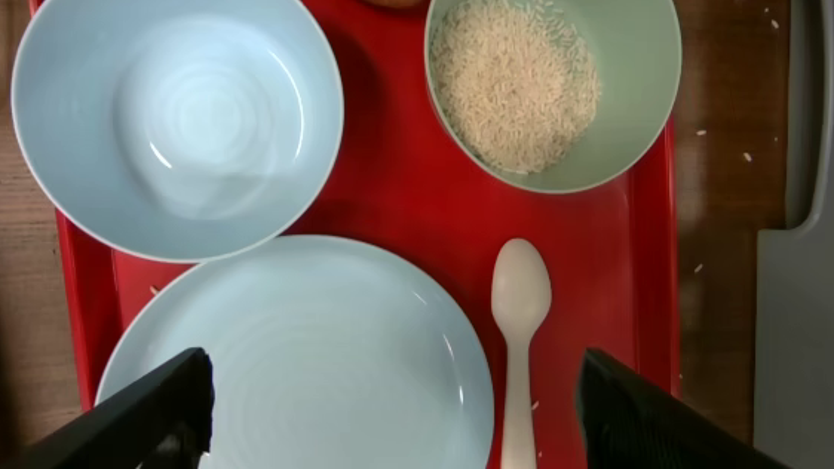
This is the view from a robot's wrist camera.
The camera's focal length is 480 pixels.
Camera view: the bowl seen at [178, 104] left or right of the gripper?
left
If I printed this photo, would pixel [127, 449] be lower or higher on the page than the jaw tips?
lower
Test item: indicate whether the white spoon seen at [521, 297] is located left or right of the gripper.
right
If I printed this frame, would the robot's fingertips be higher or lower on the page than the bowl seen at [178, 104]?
lower
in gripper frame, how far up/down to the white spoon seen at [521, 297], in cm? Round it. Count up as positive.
-8
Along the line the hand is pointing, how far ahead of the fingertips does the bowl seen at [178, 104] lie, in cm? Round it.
15
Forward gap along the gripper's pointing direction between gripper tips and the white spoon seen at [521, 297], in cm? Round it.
13
